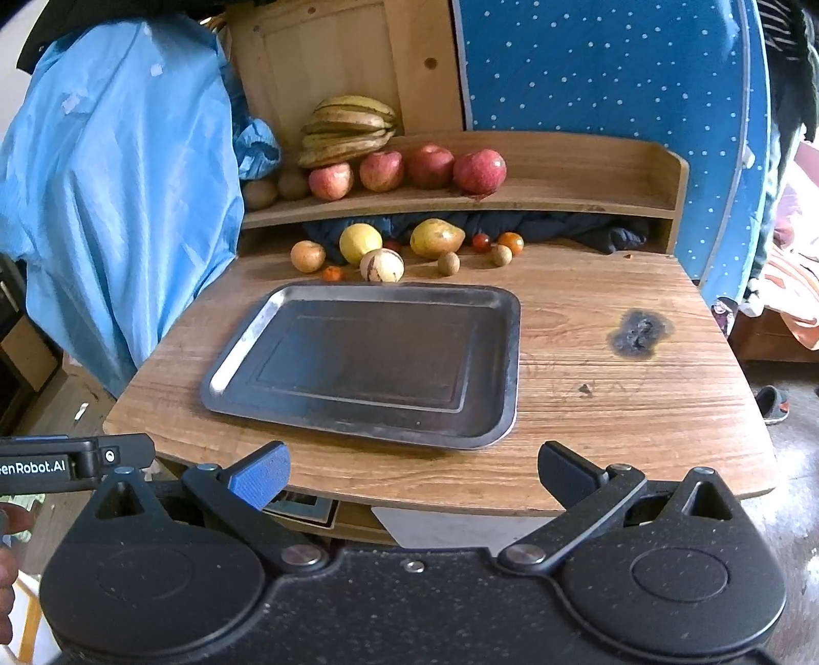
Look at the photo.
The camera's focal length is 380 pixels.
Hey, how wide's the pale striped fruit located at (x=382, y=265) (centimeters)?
Approx. 5.2 cm.
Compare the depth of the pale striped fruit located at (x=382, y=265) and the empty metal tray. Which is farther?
The pale striped fruit.
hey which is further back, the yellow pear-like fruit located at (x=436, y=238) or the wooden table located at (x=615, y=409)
The yellow pear-like fruit.
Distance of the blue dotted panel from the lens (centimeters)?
Approx. 37.6 cm.
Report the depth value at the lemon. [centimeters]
Approx. 46.6 cm.
